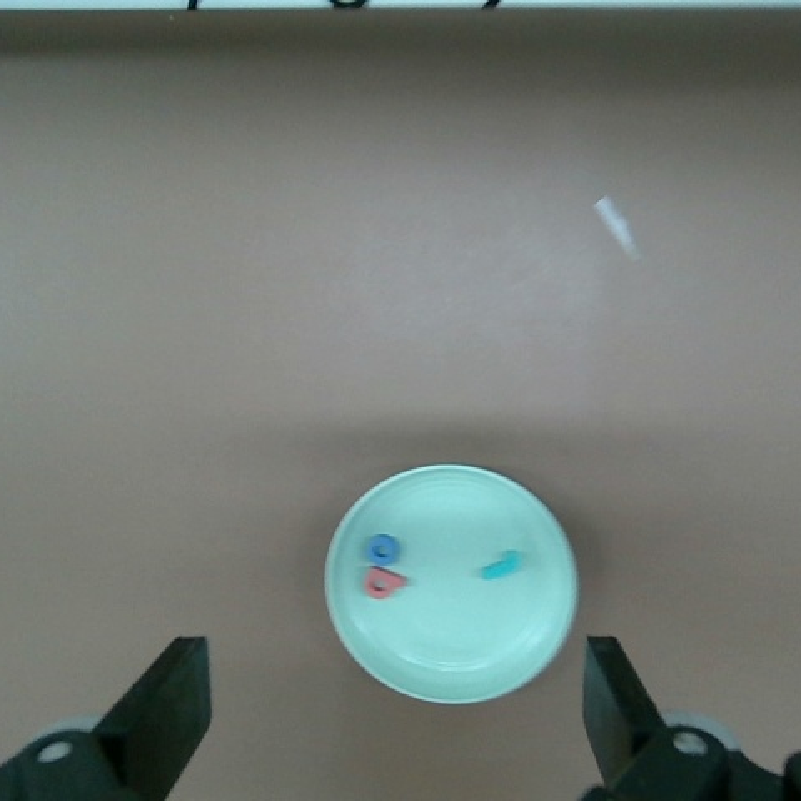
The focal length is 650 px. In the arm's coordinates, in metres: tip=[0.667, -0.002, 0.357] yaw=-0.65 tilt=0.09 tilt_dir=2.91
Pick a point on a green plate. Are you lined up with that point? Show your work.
Green plate: at (451, 659)
Spot straight below the gripper: (464, 426)
Error right in the picture ≈ -0.014 m
Error up in the picture ≈ -0.195 m
Picture right, in the arm's axes = (cos(yaw), sin(yaw)) = (cos(-0.65), sin(-0.65)) = (0.796, -0.605)
Picture up, in the arm's axes = (-sin(yaw), cos(yaw)) = (0.605, 0.796)
Move = error right × picture right + error up × picture up = -0.014 × (0.796, -0.605) + (-0.195) × (0.605, 0.796) = (-0.129, -0.147) m
Goal = tip + move = (0.667, -0.002) + (-0.129, -0.147) = (0.538, -0.149) m
Distance to move = √((-0.129)² + (-0.147)²) = 0.196 m
Lined up (within 0.02 m)? 0.196 ≥ 0.02, so no
